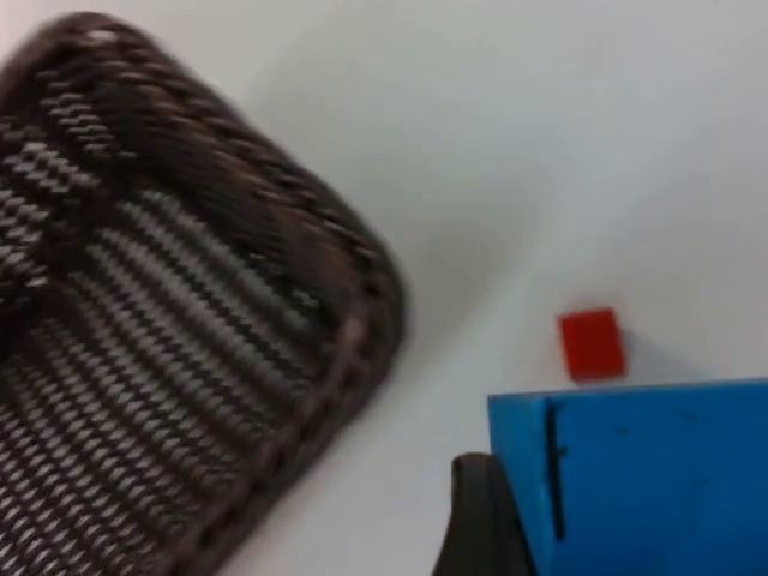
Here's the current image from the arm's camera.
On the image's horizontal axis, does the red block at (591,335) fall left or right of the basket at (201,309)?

Right

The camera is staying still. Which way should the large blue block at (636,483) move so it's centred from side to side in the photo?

Left

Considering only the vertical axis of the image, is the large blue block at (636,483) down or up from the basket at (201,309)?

Down

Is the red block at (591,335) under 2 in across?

Yes

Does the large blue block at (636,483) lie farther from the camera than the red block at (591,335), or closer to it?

Closer

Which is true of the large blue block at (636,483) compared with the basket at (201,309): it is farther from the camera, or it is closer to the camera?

Closer

